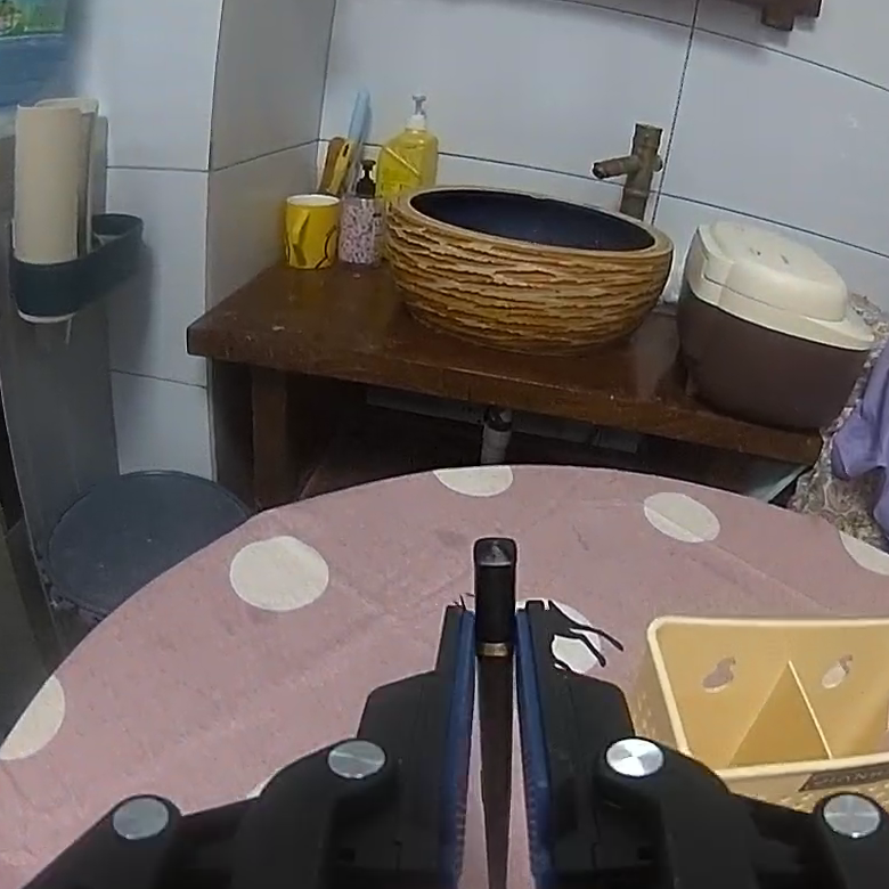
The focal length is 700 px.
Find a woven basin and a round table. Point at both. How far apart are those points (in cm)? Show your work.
Woven basin: pixel (529, 280), depth ≈ 77.2 cm
Round table: pixel (312, 594), depth ≈ 44.7 cm
Difference across the image ≈ 32.6 cm
Depth difference = 77.2 - 44.7 = 32.5 cm
Distance = √(difference across the image² + depth difference²) = √(32.6² + 32.5²) = 46.0 cm
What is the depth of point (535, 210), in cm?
104.2
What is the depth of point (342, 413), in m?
1.116
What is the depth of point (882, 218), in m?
1.083
